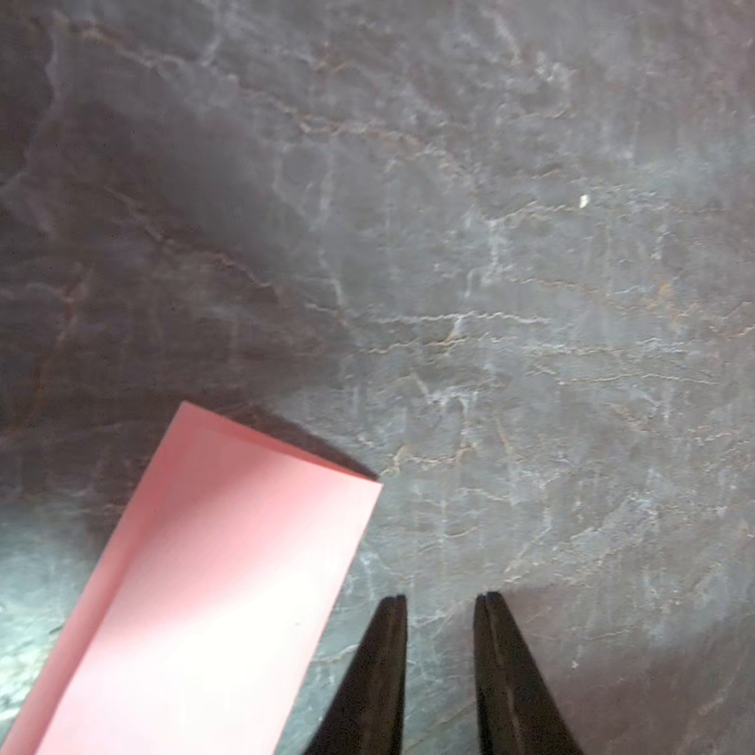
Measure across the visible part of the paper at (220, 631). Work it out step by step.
True size: about 7.4 cm
Edge pixels: (91, 577), (306, 668)
Size in the image = sqrt((306 - 91)^2 + (668 - 577)^2) = 233 px
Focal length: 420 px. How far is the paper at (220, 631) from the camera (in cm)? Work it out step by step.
Distance from the camera = focal length * true size / size in the image = 420 * 7.4 / 233 = 13.3 cm
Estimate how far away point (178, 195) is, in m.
0.120
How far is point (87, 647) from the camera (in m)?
0.108
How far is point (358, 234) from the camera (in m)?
0.153
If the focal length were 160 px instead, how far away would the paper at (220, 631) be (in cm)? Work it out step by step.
Distance from the camera = focal length * true size / size in the image = 160 * 7.4 / 233 = 5.1 cm
